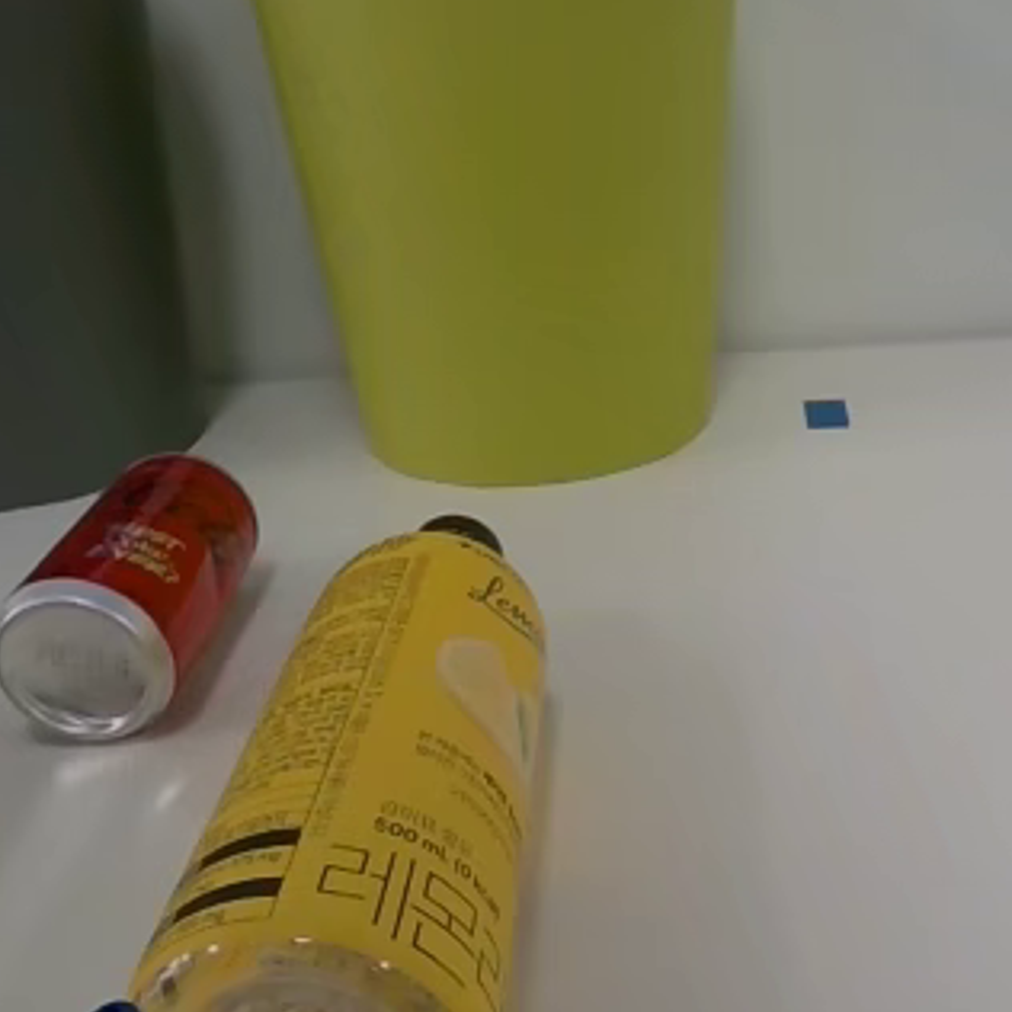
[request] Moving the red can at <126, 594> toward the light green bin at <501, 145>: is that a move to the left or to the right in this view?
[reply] right
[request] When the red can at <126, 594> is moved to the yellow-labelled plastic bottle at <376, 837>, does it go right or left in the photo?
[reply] right
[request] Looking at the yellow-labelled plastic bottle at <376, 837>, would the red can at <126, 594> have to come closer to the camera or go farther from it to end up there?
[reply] closer
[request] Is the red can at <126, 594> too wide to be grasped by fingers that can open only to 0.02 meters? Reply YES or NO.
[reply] YES
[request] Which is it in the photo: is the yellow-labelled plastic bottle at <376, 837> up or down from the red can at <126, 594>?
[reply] down
